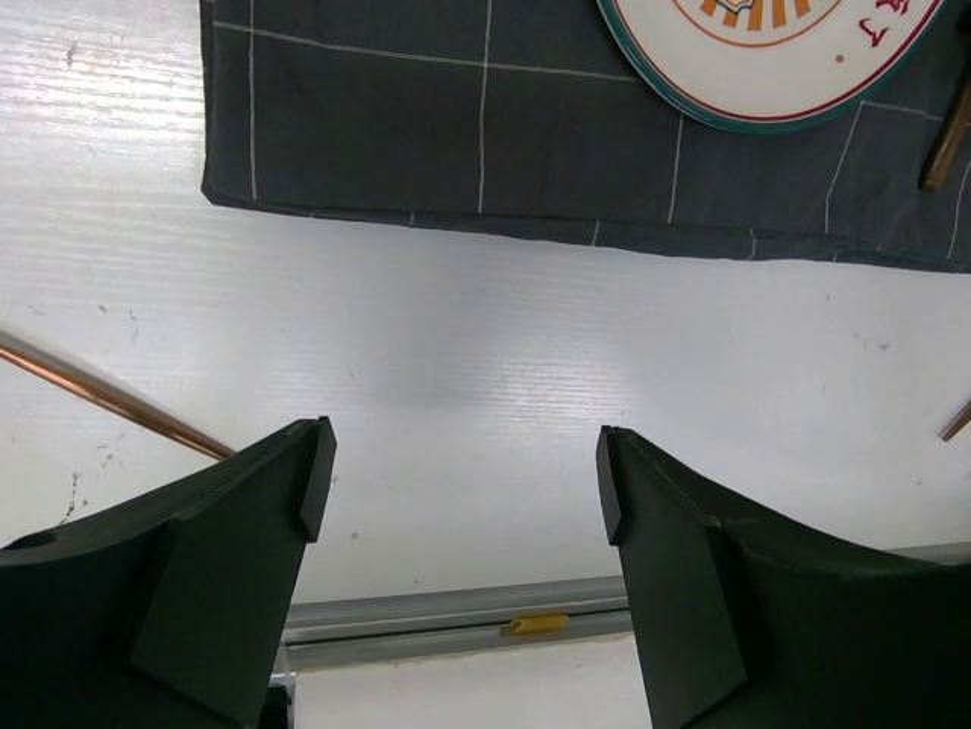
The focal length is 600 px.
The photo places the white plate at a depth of 27.7 centimetres.
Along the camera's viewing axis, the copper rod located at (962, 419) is 42.2 centimetres out.
